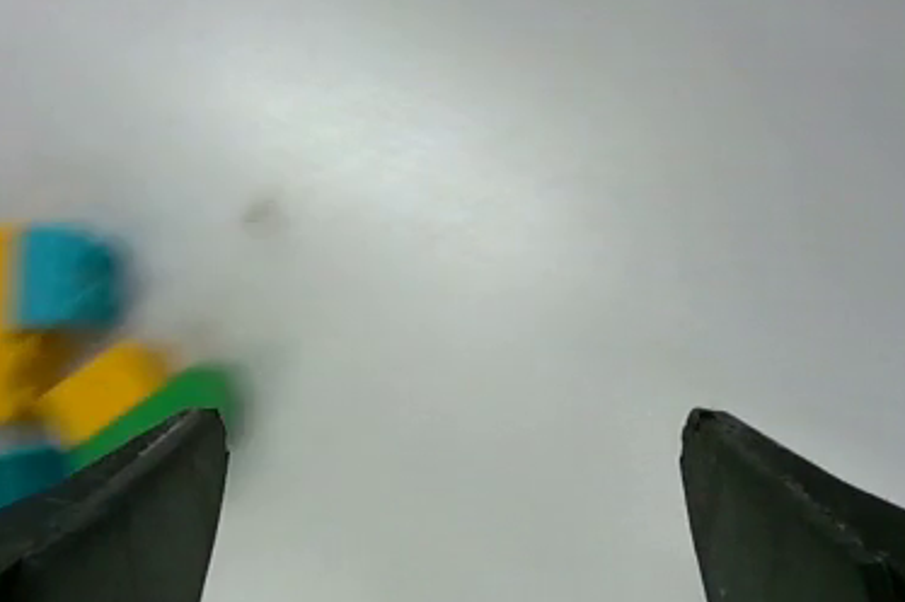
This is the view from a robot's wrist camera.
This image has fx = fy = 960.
The plain yellow lego at pixel (x=127, y=371) has a width of 2.0 centimeters.
From the lens, the plain yellow lego at pixel (x=127, y=371) is about 31.3 centimeters away.
